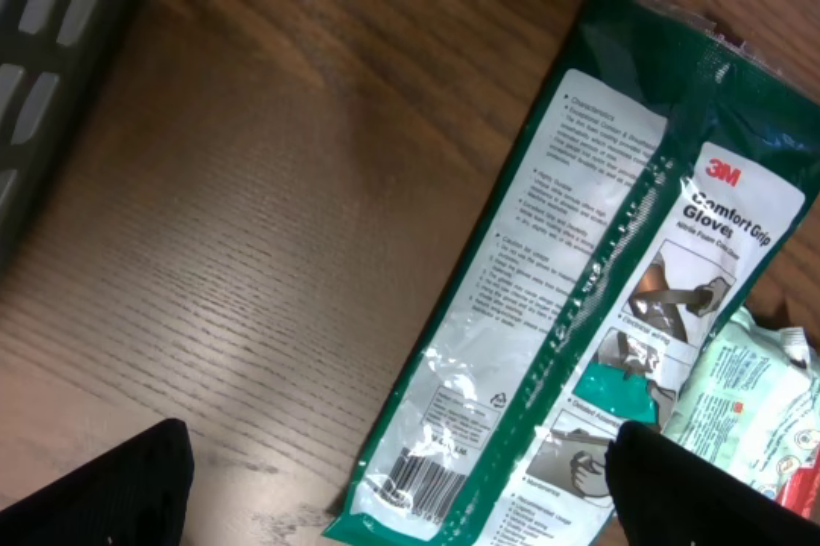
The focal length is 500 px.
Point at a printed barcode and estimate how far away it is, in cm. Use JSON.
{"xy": [421, 486], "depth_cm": 25.1}
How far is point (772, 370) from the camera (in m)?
0.242
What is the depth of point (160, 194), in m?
0.221
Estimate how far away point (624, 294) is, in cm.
23.2
